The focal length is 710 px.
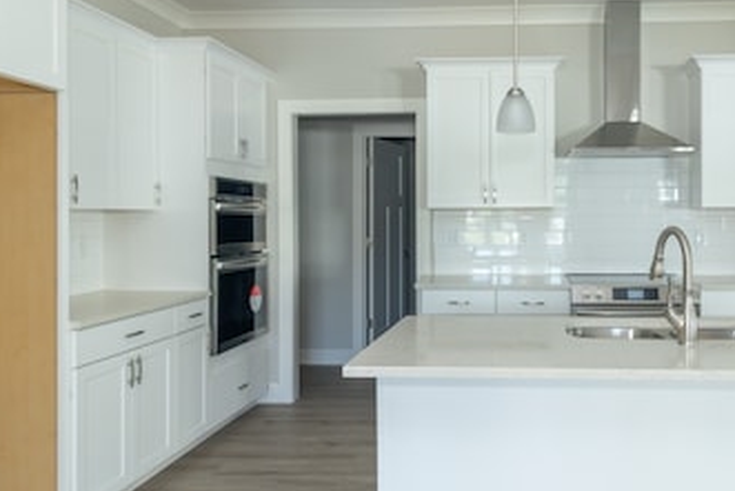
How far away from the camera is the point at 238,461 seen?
410cm

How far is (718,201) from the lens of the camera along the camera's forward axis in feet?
13.7

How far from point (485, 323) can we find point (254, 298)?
2439 mm

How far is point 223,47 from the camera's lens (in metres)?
4.38

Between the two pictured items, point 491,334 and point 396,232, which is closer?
point 491,334

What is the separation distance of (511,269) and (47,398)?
285 cm

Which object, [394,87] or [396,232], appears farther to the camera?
[396,232]

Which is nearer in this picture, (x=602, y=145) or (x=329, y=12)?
(x=602, y=145)

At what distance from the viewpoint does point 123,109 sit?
3.97 meters

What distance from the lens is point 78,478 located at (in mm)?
3200

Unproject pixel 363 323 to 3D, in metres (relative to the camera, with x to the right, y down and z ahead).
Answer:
(-0.01, 0.68, 6.40)

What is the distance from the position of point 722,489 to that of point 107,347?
2564 millimetres

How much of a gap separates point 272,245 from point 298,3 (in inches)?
64.9

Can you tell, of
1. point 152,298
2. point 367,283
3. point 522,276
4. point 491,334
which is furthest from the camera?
point 367,283

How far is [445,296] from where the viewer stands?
4403 millimetres

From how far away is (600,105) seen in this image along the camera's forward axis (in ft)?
15.1

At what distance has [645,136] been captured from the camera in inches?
162

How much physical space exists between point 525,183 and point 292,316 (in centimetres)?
189

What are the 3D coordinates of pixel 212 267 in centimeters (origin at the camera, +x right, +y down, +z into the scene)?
(-85, 12, 425)

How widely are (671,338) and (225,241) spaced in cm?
278

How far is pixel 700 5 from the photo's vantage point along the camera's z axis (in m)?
4.39

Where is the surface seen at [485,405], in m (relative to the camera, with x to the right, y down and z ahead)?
(0.37, 0.50, 2.21)

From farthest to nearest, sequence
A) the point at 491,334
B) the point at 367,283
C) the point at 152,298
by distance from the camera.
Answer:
the point at 367,283 > the point at 152,298 > the point at 491,334
